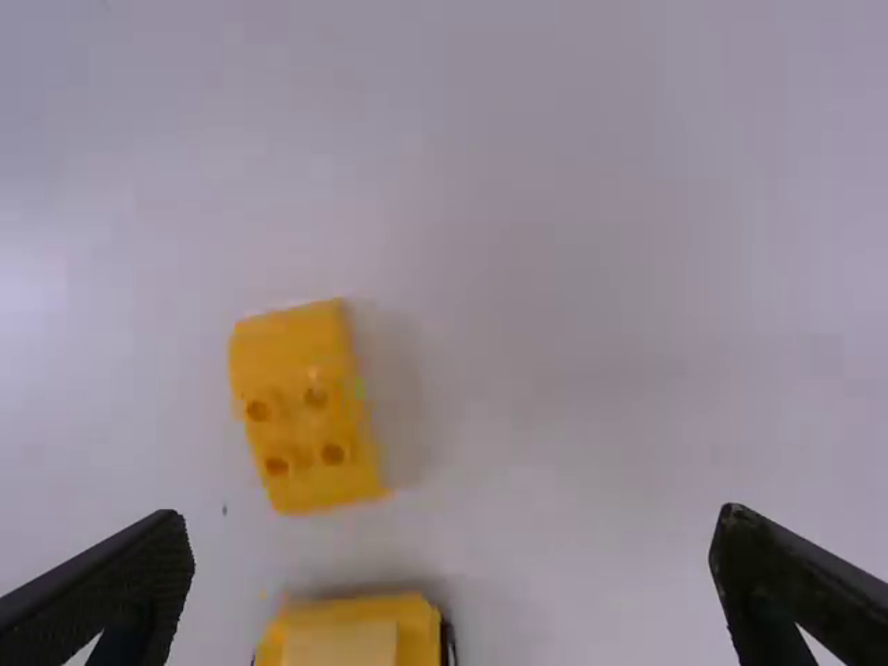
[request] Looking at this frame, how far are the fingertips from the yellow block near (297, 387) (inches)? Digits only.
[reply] 2.4
